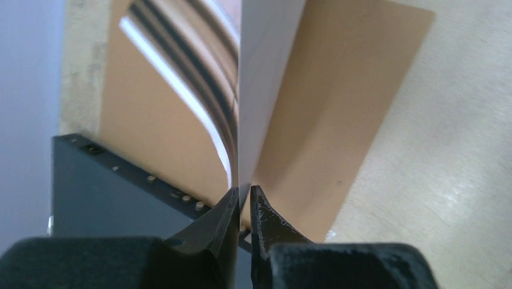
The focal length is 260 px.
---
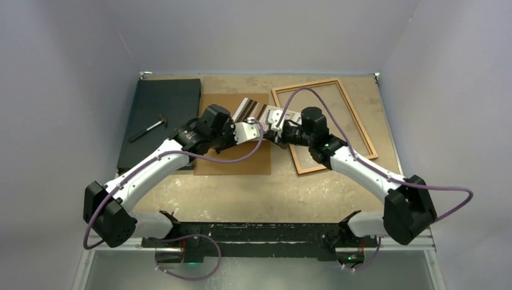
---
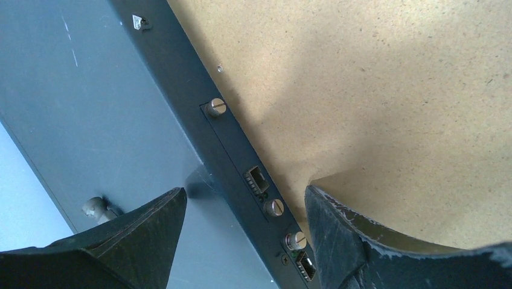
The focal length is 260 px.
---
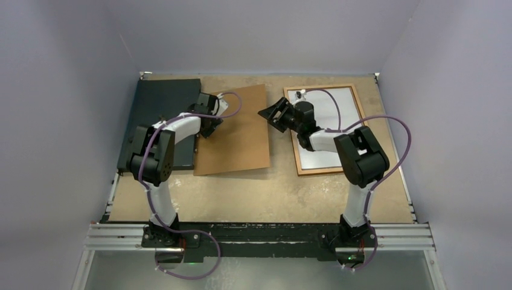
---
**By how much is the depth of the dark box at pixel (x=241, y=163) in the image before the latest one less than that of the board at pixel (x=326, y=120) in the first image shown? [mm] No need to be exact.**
130

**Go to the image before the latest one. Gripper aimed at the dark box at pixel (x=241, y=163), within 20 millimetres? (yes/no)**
yes

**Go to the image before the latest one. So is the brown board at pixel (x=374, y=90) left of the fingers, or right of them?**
right

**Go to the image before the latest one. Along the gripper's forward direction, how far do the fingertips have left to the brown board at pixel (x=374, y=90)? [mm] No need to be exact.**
18

